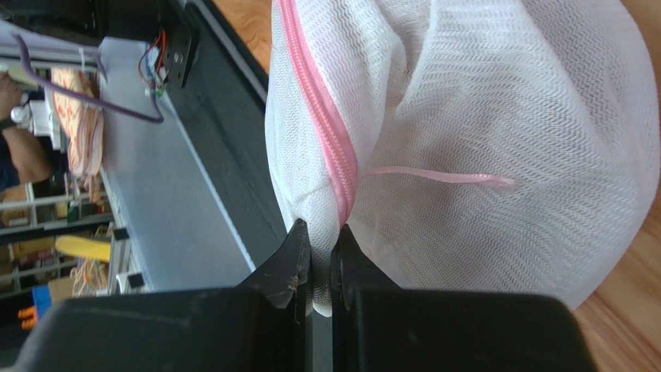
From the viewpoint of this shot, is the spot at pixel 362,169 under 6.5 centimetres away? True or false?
false
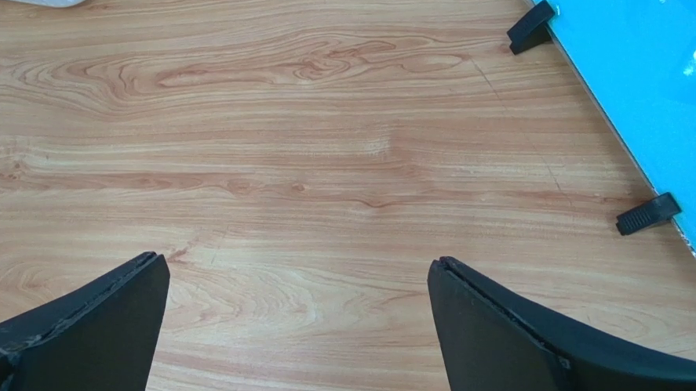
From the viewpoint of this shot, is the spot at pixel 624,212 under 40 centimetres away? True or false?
true
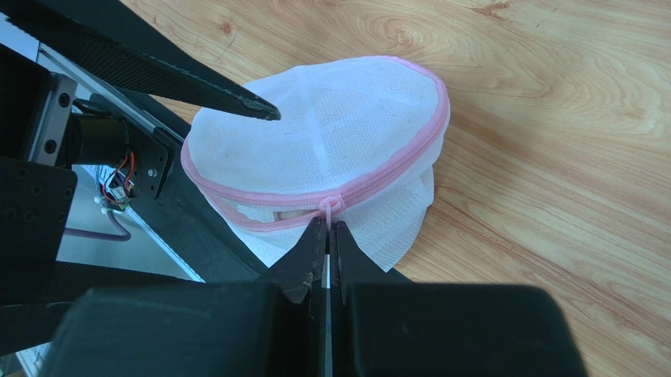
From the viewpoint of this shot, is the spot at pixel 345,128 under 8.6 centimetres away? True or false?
false
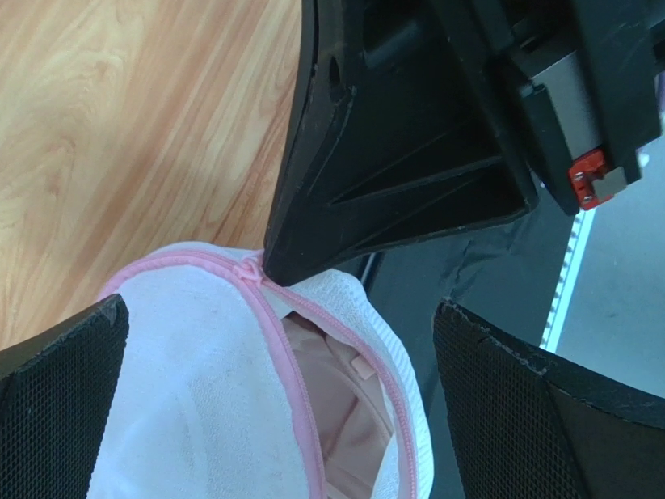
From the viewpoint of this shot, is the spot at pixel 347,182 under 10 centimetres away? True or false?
false
